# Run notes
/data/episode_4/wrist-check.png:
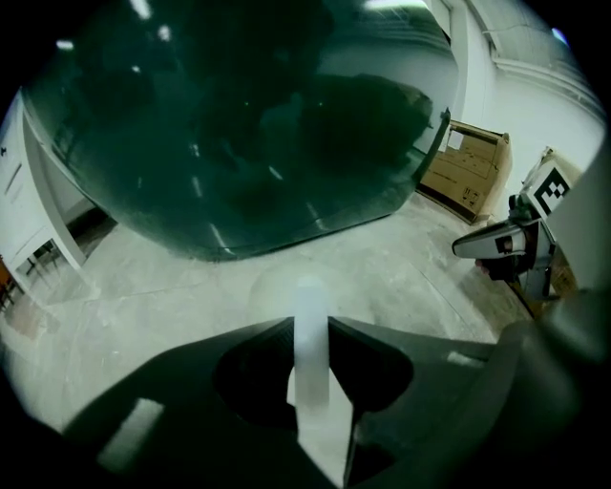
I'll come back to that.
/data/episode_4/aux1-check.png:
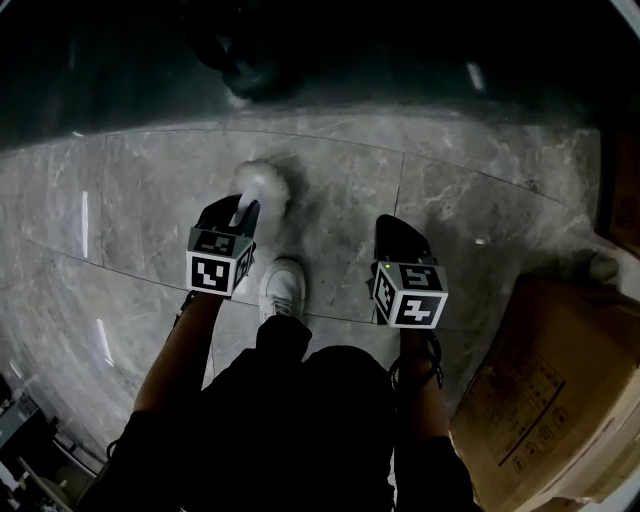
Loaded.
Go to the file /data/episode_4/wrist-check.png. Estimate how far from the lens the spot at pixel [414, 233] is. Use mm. 394 mm.
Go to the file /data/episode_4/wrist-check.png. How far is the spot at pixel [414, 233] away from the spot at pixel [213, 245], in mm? 527 mm.
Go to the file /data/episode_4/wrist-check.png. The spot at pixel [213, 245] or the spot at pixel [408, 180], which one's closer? The spot at pixel [213, 245].
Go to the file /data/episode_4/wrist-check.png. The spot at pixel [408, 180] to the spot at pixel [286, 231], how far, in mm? 331 mm.
